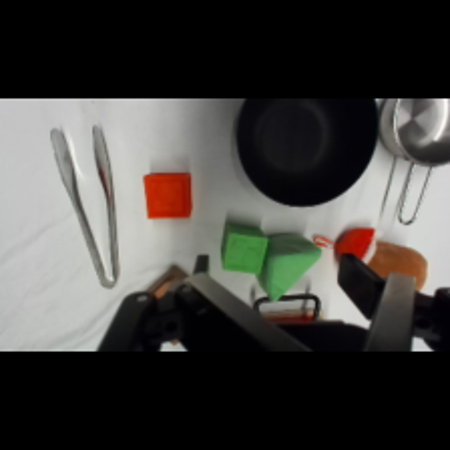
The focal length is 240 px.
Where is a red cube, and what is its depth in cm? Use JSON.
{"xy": [167, 195], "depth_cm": 31.6}
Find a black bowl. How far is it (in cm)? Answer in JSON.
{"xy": [306, 149], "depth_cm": 36.0}
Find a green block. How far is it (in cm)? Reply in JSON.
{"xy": [270, 256], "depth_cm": 33.8}
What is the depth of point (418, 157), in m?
0.354
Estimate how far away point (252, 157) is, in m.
0.345
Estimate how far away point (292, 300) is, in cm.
42.7
